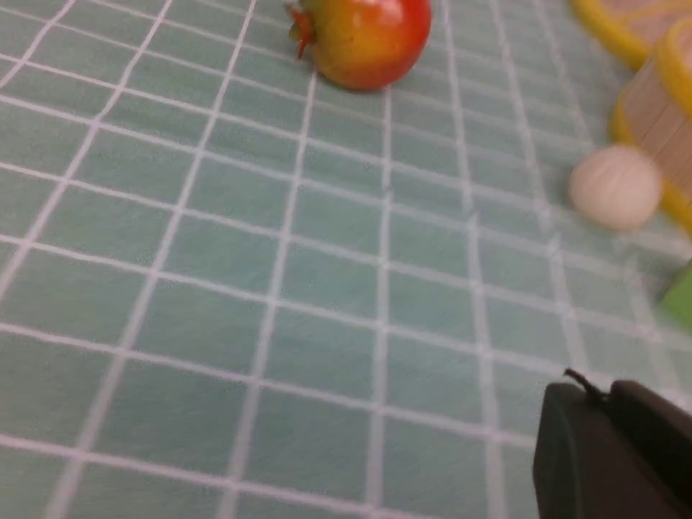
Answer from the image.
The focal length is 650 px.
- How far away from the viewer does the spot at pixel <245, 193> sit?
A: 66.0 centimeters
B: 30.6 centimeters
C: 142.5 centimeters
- B
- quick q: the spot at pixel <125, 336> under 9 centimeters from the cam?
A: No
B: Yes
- A
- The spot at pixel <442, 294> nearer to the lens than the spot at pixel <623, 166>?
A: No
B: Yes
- B
